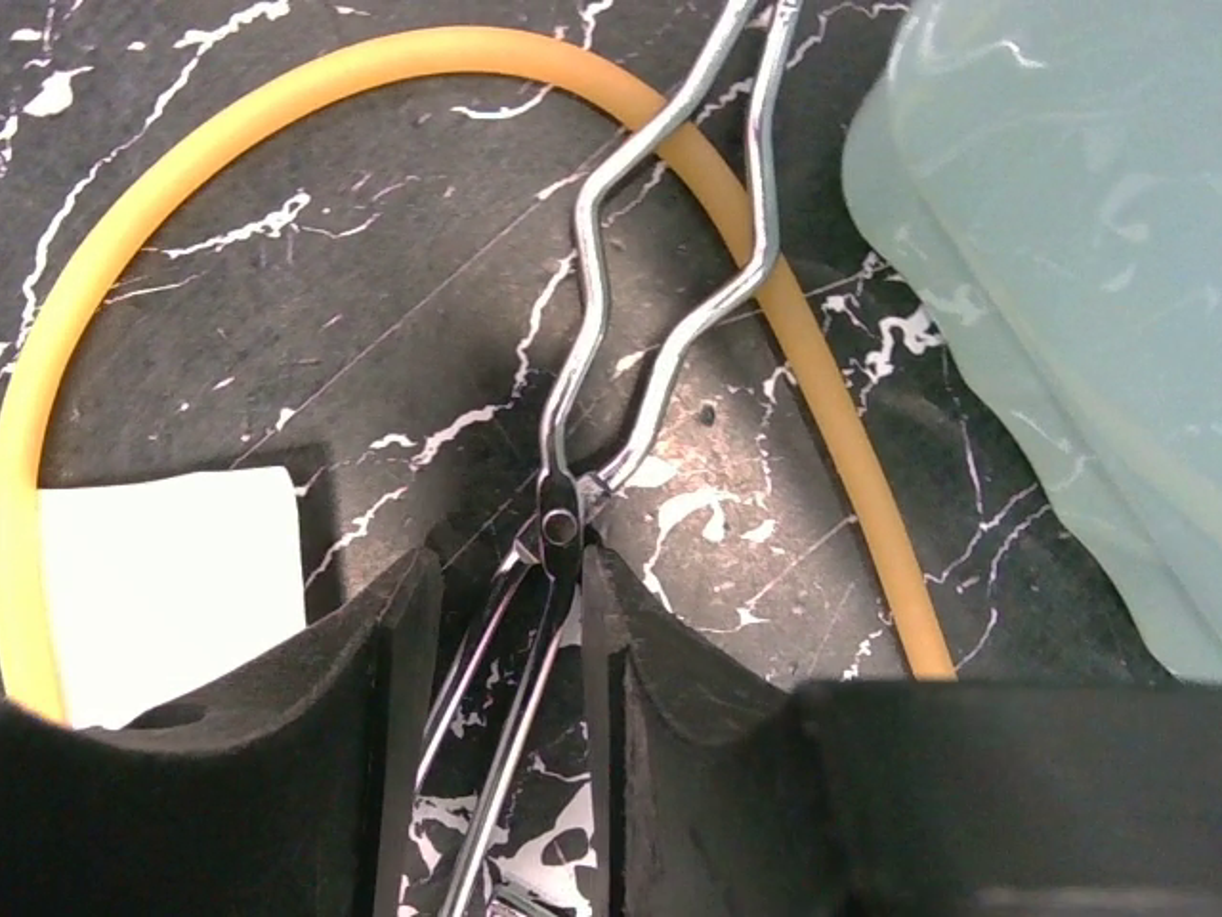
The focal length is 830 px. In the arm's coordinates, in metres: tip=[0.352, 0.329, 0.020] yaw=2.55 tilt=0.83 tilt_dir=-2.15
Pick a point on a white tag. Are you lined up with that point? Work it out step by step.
White tag: at (172, 553)
Where the gripper would land if lowered vertically: (505, 561)
Offset right in the picture ≈ -0.060 m
Offset up in the picture ≈ 0.003 m
Picture right, in the arm's axes = (cos(yaw), sin(yaw)) = (cos(2.55), sin(2.55)) = (-0.830, 0.558)
Picture up, in the arm's axes = (-sin(yaw), cos(yaw)) = (-0.558, -0.830)
Move = offset right × picture right + offset up × picture up = -0.060 × (-0.830, 0.558) + 0.003 × (-0.558, -0.830) = (0.048, -0.036) m
New position = tip + move = (0.352, 0.329) + (0.048, -0.036) = (0.400, 0.293) m
Distance to move = √(0.048² + (-0.036)²) = 0.060 m
Lined up (within 0.02 m)? 0.060 ≥ 0.02, so no
